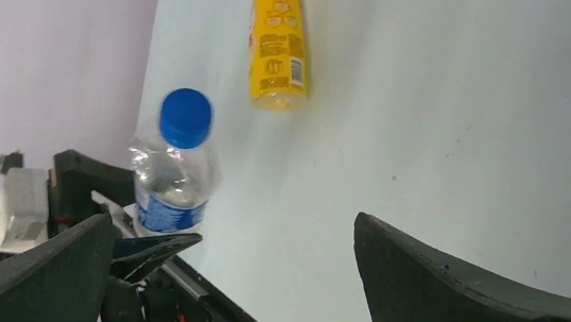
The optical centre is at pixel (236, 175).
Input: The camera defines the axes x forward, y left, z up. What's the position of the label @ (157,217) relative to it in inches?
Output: (12.7, 2.4, -1.3)
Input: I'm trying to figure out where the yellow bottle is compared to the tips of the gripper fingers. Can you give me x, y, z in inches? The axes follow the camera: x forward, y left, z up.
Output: (12.8, -1.9, 5.2)
